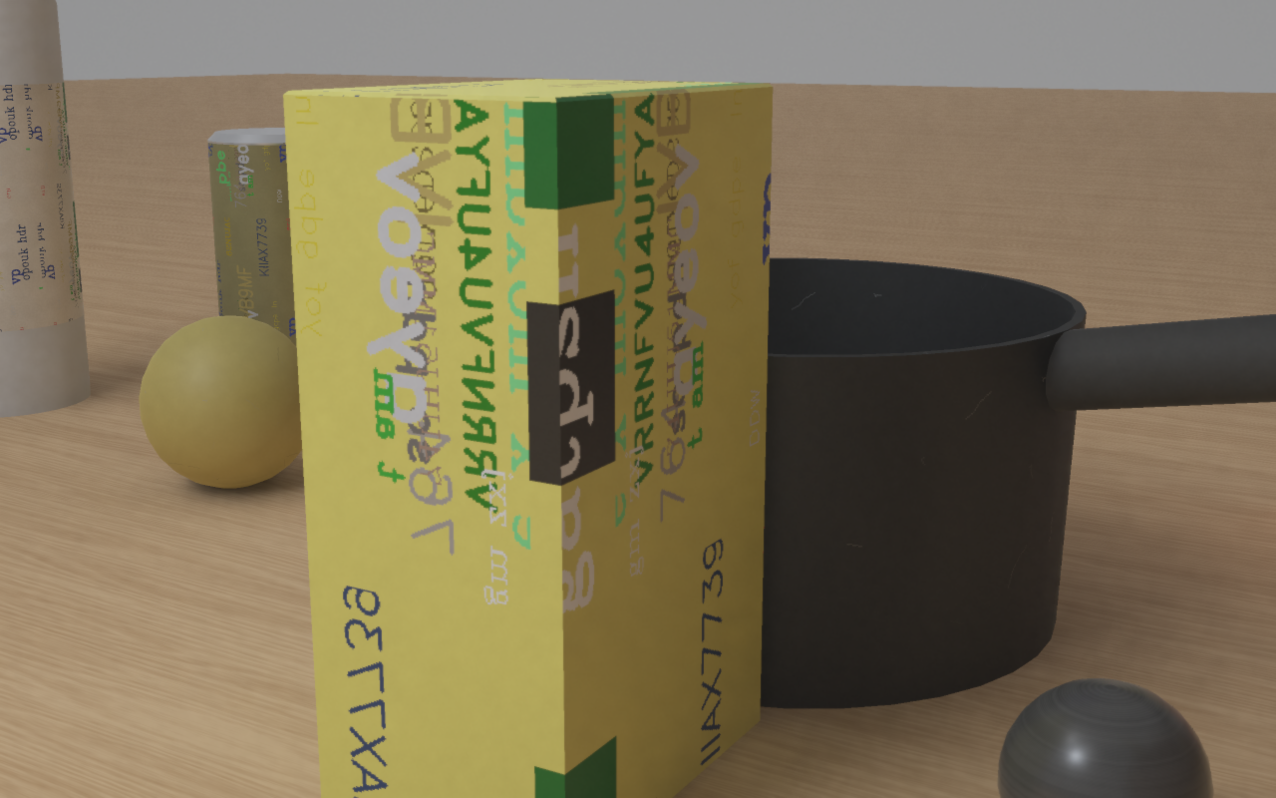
When the ball located at (223, 402) and the box located at (531, 430) are compared by camera distance, the farther is the ball.
The spot at pixel (917, 692) lies at roughly 40 centimetres from the camera.
By my estimate, the spot at pixel (964, 785) is 36 centimetres from the camera.
Looking through the camera, the spot at pixel (459, 406) is about 30 centimetres away.
For the spot at pixel (1205, 447) versus the spot at pixel (429, 450), closer to the camera is the spot at pixel (429, 450).
Measured from the camera, the spot at pixel (654, 233) is 31 centimetres away.
The estimated distance from the box located at (531, 430) to the ball located at (223, 402) is 29 centimetres.
